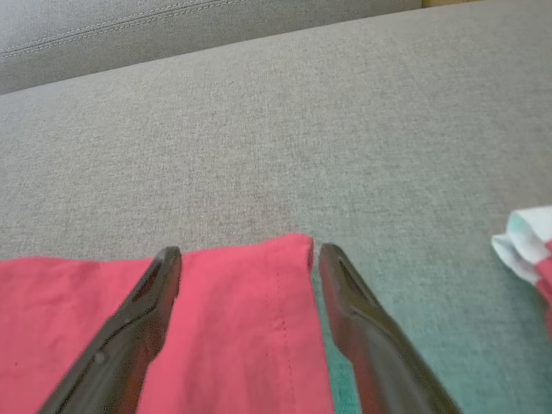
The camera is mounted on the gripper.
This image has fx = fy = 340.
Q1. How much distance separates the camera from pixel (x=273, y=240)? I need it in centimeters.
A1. 15.0 centimeters.

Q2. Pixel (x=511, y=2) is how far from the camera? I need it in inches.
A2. 9.8 inches.

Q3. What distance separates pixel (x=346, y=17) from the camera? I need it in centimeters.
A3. 37.3 centimeters.

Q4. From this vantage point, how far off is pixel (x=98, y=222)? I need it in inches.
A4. 6.8 inches.

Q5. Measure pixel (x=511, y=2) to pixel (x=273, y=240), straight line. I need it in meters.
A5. 0.244 meters.

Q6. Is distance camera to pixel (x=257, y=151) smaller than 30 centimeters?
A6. Yes.

